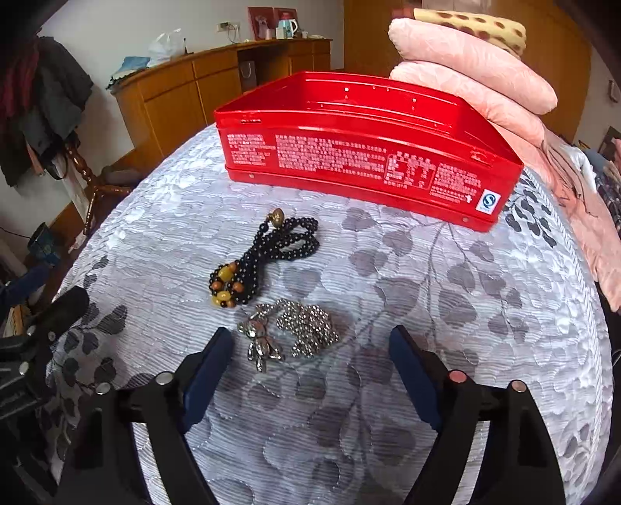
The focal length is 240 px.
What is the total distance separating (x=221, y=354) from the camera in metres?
0.099

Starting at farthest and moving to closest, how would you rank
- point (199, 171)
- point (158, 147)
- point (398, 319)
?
point (158, 147), point (199, 171), point (398, 319)

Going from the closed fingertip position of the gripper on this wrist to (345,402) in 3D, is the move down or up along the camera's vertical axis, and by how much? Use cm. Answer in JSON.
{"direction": "down", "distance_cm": 2.8}

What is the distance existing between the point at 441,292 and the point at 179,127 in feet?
5.327

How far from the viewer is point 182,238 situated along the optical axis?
0.540ft

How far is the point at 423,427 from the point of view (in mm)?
86

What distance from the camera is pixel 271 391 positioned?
10.2cm

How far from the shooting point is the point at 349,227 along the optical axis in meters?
0.164

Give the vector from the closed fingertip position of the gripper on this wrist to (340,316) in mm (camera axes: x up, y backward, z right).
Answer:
(9, 4, 15)

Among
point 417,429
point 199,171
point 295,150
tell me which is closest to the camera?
point 417,429

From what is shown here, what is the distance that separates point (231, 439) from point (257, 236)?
116 millimetres

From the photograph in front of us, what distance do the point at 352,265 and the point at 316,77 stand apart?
315 mm

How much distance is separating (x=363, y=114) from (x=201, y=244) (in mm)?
306

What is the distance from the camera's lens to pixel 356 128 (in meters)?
0.135

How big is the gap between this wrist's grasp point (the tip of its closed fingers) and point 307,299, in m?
0.018

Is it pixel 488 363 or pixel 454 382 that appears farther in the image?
pixel 488 363

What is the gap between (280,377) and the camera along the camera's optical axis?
0.106 metres

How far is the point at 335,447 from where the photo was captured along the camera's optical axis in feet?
0.278

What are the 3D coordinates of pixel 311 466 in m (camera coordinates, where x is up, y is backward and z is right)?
(-0.091, -0.079, 0.000)

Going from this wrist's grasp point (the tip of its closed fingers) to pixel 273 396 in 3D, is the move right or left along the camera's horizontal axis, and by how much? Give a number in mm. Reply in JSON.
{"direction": "left", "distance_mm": 19}

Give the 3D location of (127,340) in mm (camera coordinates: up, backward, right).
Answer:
(-48, -115, -118)

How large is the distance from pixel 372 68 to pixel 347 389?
416.9cm

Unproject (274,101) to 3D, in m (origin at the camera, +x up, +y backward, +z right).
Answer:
(0.196, -0.236, -0.042)

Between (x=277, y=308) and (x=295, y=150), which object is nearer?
(x=277, y=308)

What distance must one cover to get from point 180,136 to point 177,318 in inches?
61.55

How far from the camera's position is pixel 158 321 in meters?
0.124

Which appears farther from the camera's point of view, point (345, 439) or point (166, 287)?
point (166, 287)
